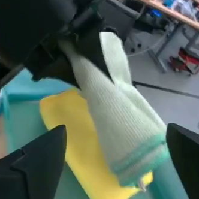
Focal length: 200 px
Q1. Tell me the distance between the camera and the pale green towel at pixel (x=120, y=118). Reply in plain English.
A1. From where the picture was taken, the pale green towel at pixel (x=120, y=118) is about 5.5 inches away.

